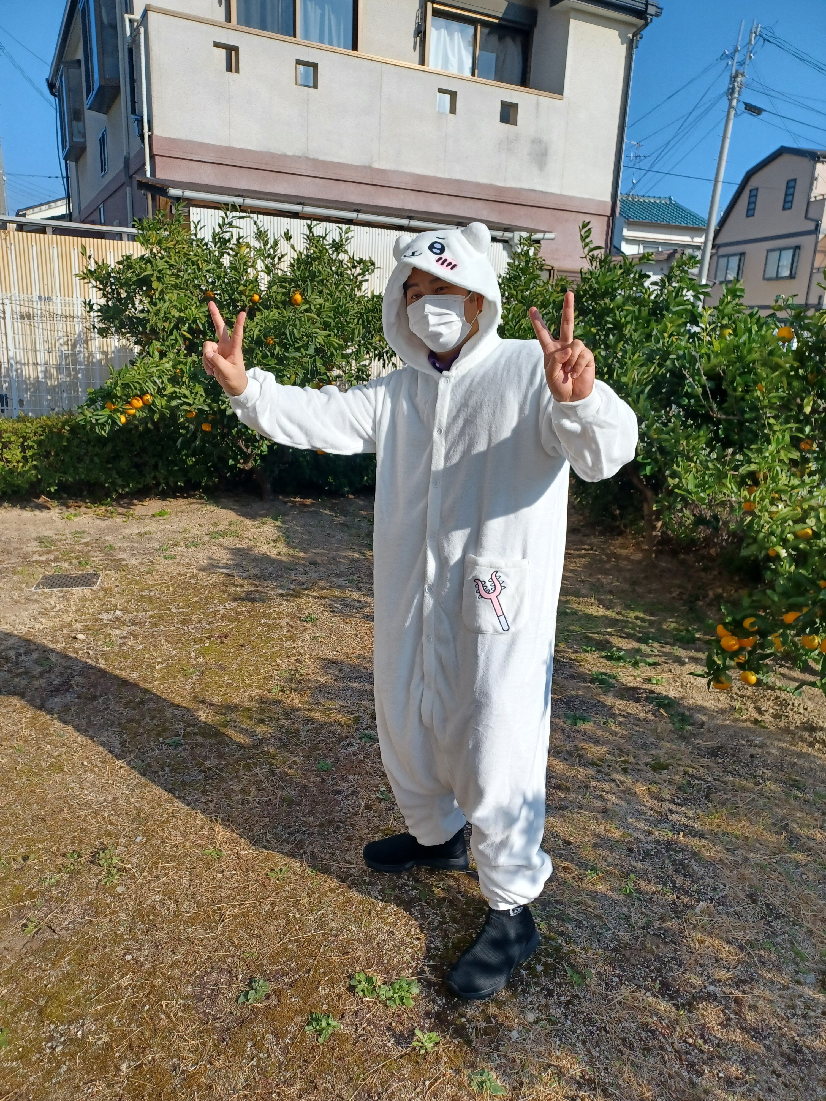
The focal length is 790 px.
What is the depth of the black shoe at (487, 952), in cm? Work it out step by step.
Edges: (527, 906), (467, 999)
True size across the view ≈ 27.3 cm
Size in pixels = √((527 - 467)² + (999 - 906)²) = 111 px
Depth = focal length × true size / size in pixels = 790 × 27.3 / 111 = 194.3 cm
